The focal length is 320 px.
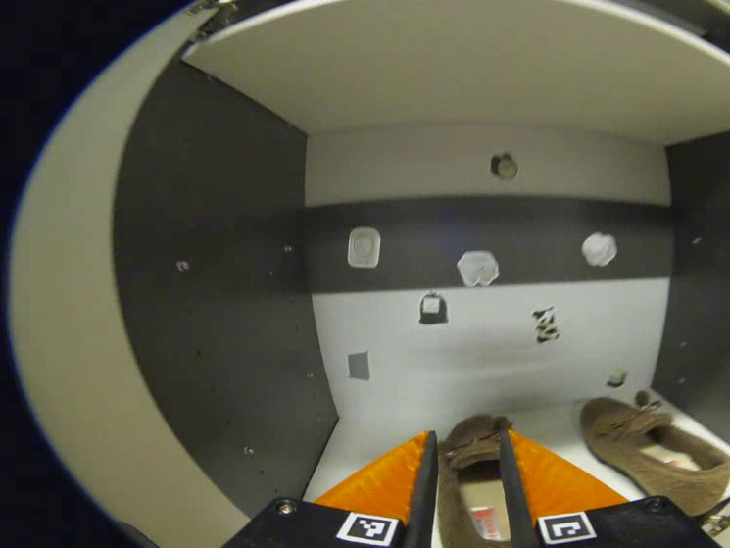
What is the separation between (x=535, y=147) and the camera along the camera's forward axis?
306 millimetres

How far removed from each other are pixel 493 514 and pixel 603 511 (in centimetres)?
19.5

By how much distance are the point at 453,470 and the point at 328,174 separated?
0.37m

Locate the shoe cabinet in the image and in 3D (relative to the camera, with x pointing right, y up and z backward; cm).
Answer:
[215, 265], at (-11.1, 0.9, -21.0)

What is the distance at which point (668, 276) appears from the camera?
0.28 meters

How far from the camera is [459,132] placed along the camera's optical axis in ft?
1.06

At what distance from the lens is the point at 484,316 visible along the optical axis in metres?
0.34

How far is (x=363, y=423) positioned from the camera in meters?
0.38

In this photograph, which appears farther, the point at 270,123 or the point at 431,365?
the point at 431,365

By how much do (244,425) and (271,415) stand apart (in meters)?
0.05

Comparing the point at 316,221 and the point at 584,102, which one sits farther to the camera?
the point at 316,221

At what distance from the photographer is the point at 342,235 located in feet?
1.19

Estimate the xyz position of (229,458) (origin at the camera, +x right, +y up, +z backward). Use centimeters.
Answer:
(-11.2, -13.8, -17.4)

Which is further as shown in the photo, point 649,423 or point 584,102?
point 584,102

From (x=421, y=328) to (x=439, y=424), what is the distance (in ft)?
0.49

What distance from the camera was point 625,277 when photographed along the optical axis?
0.30m

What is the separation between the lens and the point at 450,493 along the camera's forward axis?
188 mm

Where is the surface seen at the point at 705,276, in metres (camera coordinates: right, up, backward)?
(0.388, 0.008, -0.201)
